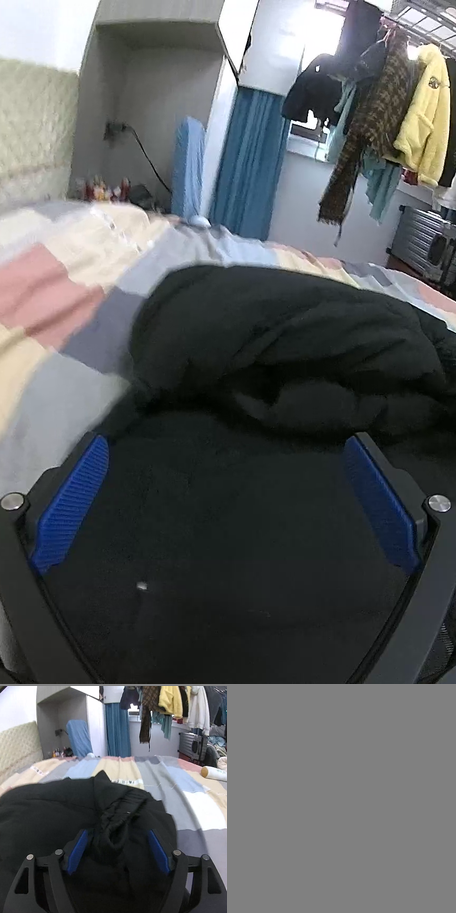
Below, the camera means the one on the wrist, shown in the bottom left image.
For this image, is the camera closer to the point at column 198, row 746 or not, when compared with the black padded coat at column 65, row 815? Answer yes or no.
no

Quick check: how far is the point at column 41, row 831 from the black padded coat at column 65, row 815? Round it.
Roughly 4 cm in a straight line.

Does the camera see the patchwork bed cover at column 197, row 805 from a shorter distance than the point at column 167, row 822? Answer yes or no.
no

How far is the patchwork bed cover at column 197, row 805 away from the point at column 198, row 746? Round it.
Estimated: 144 cm.

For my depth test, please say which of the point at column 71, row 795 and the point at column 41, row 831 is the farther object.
I'd go with the point at column 71, row 795.

